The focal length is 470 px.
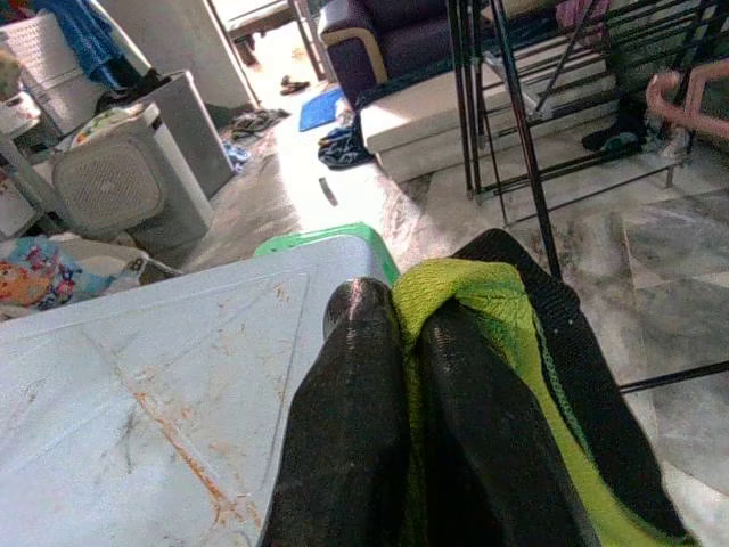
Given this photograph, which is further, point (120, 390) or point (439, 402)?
point (120, 390)

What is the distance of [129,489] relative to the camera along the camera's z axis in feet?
0.628

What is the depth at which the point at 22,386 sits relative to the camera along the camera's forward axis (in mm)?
269

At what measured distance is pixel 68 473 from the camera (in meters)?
0.208

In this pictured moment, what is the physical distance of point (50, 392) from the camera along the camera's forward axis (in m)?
0.258

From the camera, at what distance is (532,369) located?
97 millimetres

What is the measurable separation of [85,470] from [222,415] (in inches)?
2.62

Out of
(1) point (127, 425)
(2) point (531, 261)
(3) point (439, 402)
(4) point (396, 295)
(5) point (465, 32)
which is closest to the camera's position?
(3) point (439, 402)

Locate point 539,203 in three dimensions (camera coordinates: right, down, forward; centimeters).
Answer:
(27.0, -11.3, 74.2)

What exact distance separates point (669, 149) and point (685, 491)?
3.157ft

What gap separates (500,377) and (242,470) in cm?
15.0

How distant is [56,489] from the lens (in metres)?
0.203

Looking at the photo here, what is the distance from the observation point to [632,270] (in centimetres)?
107.3

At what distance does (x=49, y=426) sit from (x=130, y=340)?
59 millimetres

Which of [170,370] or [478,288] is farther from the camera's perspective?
[170,370]

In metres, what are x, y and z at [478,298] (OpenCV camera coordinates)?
(0.021, 0.005, 0.088)

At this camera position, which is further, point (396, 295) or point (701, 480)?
point (701, 480)

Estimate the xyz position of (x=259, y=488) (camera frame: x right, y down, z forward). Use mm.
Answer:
(-42, 81, 174)

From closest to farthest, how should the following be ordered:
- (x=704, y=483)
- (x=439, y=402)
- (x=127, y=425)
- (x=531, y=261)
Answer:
(x=439, y=402), (x=531, y=261), (x=127, y=425), (x=704, y=483)

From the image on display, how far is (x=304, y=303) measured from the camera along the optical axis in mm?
249

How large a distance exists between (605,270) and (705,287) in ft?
0.652

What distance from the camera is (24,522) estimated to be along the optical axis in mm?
194

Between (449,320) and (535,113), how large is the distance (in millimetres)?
729
